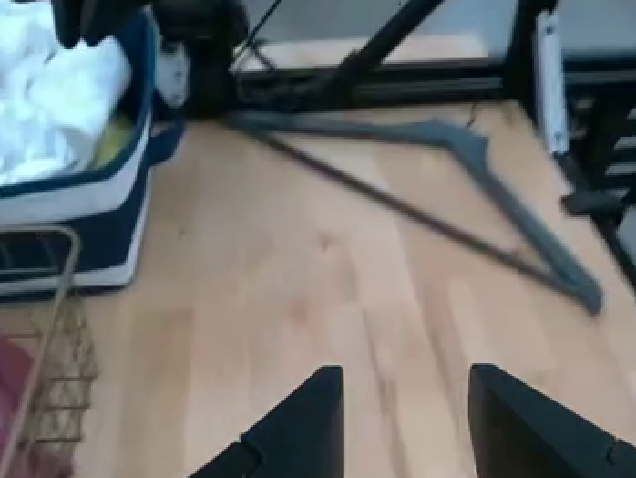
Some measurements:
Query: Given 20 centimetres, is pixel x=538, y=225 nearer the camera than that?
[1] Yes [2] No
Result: 2
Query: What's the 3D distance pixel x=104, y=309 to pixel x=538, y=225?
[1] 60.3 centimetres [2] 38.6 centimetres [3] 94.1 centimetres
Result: 2
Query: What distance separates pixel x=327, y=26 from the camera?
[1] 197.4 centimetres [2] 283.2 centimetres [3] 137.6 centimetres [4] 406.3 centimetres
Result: 2
